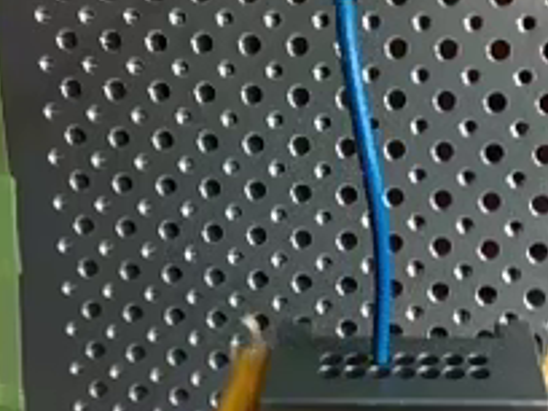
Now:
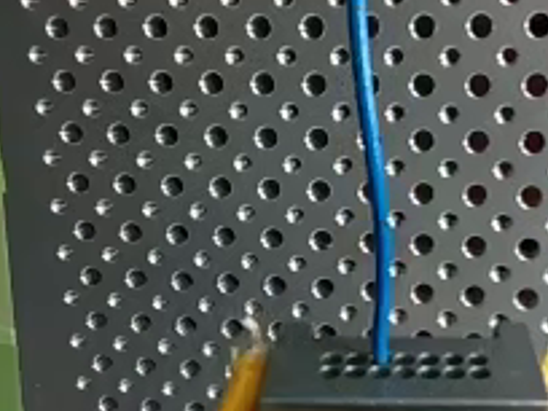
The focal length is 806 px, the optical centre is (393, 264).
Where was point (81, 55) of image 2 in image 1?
[96, 159]
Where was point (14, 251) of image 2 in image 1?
[27, 326]
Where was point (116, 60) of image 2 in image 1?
[127, 165]
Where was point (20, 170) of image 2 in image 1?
[36, 255]
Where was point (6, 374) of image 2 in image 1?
out of view
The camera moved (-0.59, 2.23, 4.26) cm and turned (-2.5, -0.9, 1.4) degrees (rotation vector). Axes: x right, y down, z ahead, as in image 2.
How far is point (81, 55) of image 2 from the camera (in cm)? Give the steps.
Match in image 1: (96, 159)
Lens distortion: small
Corrected for the turn = (96, 159) rotated by (2.5, 0.9, -1.4) degrees = (106, 131)
Shift in y = 131 - 55 = 76 px
Pixels from centre = 131 - 264 = -133 px
Depth = (focal length × move down - pixels from centre × move ahead) / shift = (806 × 2.23 - (-133) × 4.26) / 76 = (1797.38 - (-566.58)) / 76 = 2363.96 / 76 = 31.1 cm
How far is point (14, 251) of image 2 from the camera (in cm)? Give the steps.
Match in image 1: (27, 326)
Lens distortion: small
Corrected for the turn = (27, 326) rotated by (2.5, 0.9, -1.4) degrees = (44, 299)
Shift in y = 299 - 251 = 48 px
Pixels from centre = 299 - 264 = 35 px
Depth = (focal length × move down - pixels from centre × move ahead) / shift = (806 × 2.23 - 35 × 4.26) / 48 = (1797.38 - 149.1) / 48 = 1648.28 / 48 = 34.3 cm
